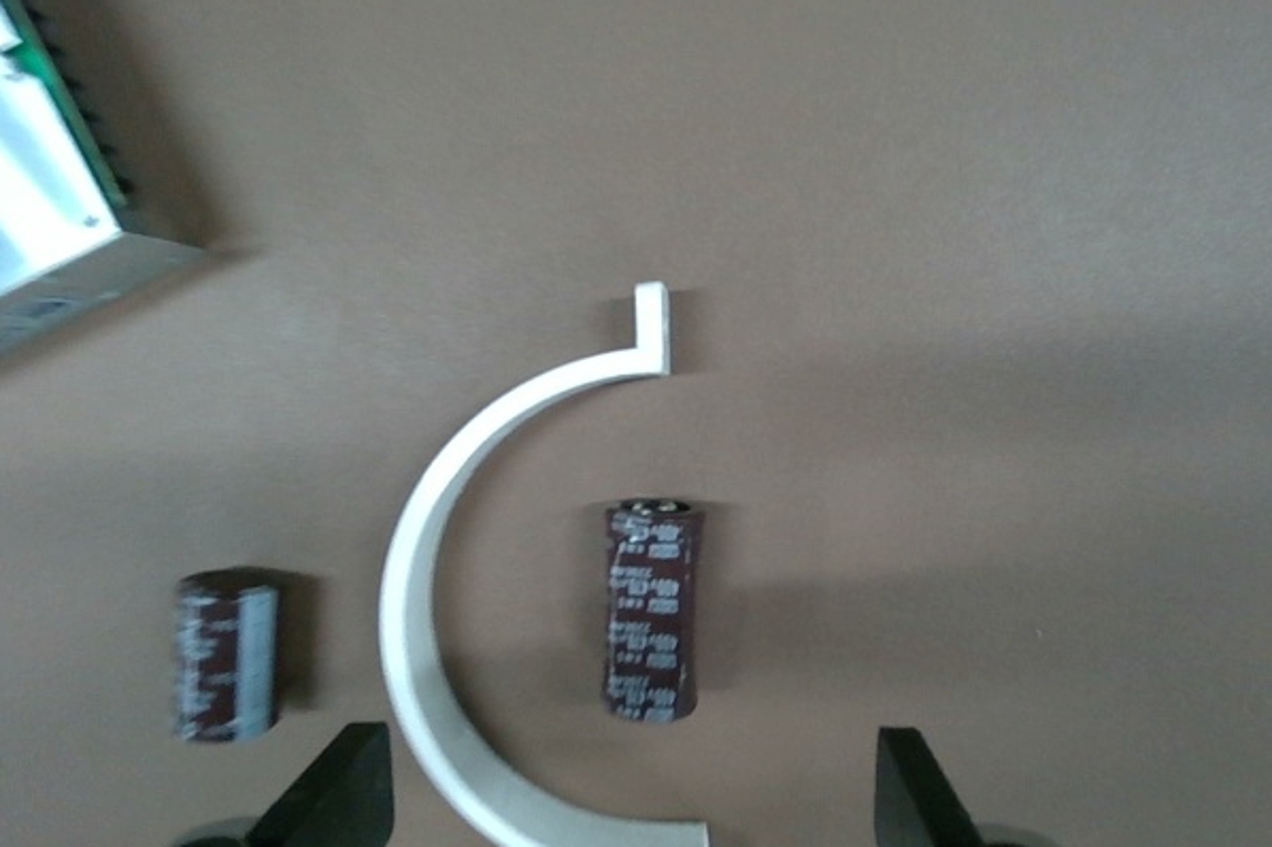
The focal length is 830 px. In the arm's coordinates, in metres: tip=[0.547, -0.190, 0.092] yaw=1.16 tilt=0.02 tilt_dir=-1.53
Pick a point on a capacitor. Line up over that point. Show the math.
Capacitor: at (651, 609)
Where the gripper would land: (653, 652)
Error right in the picture ≈ 0.000 m
Error up in the picture ≈ 0.013 m
Picture right, in the arm's axes = (cos(yaw), sin(yaw)) = (cos(1.16), sin(1.16)) = (0.399, 0.917)
Picture up, in the arm's axes = (-sin(yaw), cos(yaw)) = (-0.917, 0.399)
Move = error right · picture right + error up · picture up = 0.000 · (0.399, 0.917) + 0.013 · (-0.917, 0.399) = (-0.012, 0.005) m
New position = tip + move = (0.547, -0.190) + (-0.012, 0.005) = (0.535, -0.185) m
Distance to move = √((-0.012)² + 0.005²) = 0.013 m
Lined up to begin with (within 0.02 m)? 0.013 < 0.02, so yes
